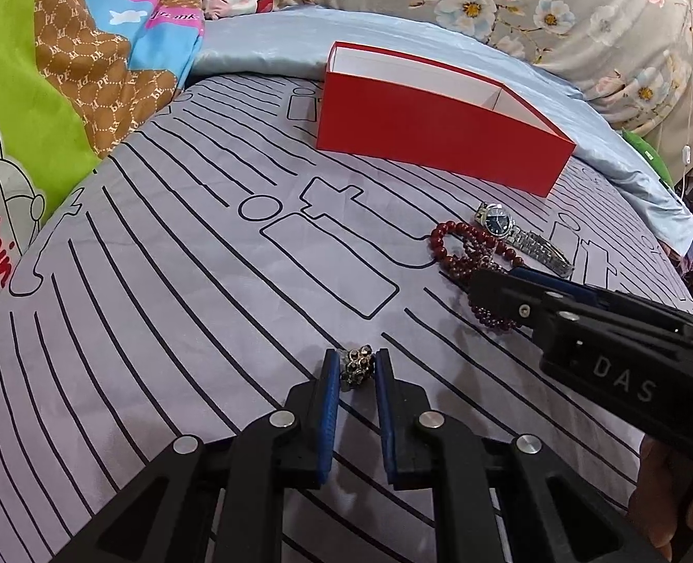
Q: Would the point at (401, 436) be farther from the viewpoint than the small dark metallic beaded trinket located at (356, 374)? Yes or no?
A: No
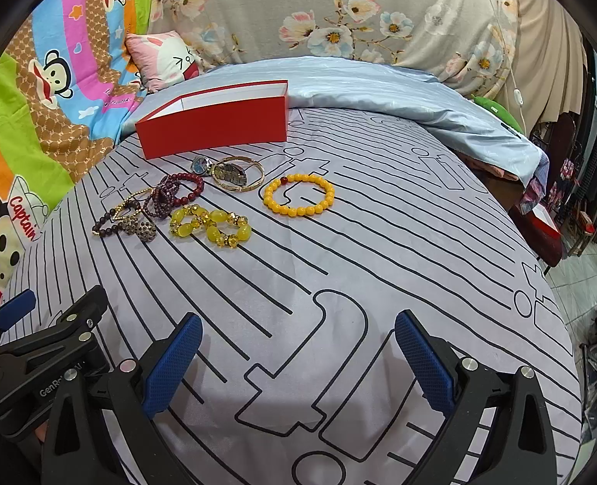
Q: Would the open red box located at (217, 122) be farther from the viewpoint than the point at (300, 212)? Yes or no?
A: Yes
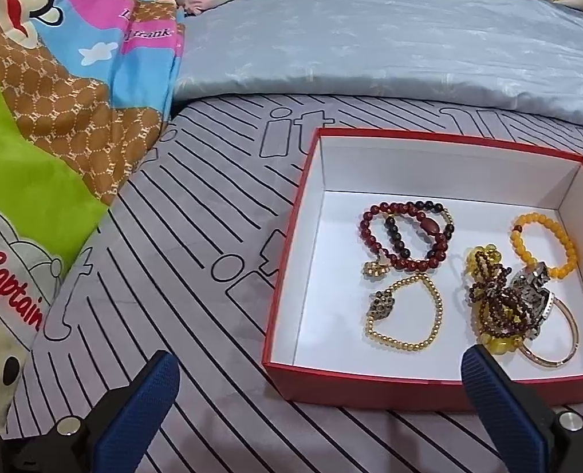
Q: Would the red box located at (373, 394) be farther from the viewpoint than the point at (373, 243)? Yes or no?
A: No
